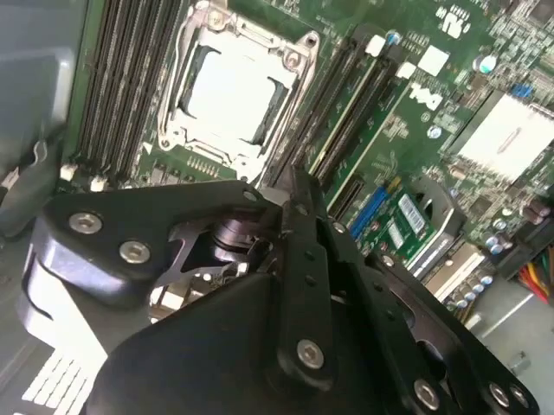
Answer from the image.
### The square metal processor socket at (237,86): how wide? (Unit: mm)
76 millimetres, roughly.

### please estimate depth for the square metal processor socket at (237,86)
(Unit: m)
0.197 metres or so.

